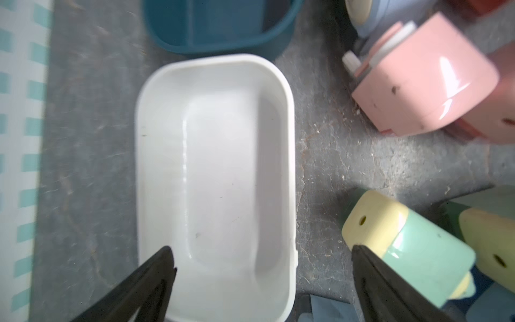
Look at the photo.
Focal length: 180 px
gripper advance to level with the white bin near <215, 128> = 0.165 m
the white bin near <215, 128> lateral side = Left
